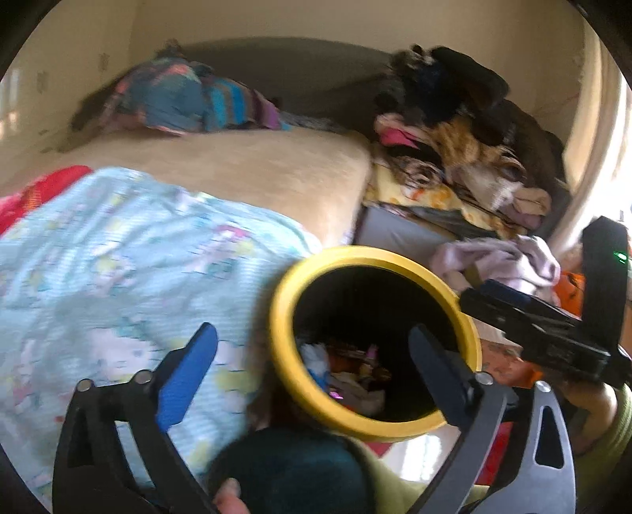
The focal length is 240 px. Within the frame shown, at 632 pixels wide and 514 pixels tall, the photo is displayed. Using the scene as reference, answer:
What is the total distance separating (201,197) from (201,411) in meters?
0.362

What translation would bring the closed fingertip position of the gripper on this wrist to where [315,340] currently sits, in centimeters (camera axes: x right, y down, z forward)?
(0.2, 11.6, 31.1)

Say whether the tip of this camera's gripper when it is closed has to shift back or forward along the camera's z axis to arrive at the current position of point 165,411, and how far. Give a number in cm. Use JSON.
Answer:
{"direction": "back", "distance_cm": 7.1}

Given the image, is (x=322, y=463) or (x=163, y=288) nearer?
(x=322, y=463)

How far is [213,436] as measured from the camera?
175 millimetres

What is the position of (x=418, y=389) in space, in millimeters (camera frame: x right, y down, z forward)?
(156, 193, 302)

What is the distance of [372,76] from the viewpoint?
1.086 meters

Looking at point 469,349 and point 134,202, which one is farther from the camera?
point 134,202

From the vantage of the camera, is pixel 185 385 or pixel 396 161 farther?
pixel 396 161

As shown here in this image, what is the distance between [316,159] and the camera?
2.439 ft

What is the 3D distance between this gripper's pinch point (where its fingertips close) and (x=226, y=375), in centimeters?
14.3

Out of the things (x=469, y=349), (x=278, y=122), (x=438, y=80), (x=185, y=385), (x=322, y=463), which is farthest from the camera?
(x=278, y=122)

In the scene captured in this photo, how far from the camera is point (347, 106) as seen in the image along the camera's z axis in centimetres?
123.1

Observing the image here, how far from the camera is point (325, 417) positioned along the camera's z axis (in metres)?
0.173

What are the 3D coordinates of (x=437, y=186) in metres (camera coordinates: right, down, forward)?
(0.493, -0.294, 0.851)

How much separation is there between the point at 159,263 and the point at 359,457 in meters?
0.340

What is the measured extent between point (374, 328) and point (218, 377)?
0.293m

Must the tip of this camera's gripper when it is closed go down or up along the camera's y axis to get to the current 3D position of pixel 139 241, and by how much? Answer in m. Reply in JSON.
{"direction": "up", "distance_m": 0.063}

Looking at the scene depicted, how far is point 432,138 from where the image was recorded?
0.786m

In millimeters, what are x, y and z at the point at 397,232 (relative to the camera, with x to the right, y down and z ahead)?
(340, -114, 947)

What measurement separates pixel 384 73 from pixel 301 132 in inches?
26.18

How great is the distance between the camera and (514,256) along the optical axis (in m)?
0.541

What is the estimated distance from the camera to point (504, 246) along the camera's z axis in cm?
60.0

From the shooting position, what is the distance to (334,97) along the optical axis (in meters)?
1.216

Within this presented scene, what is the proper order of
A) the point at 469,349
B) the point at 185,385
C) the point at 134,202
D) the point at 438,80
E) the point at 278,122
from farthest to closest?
the point at 278,122 > the point at 438,80 > the point at 134,202 > the point at 469,349 > the point at 185,385

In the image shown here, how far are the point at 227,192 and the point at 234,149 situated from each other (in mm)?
336

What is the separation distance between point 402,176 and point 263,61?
4.089ft
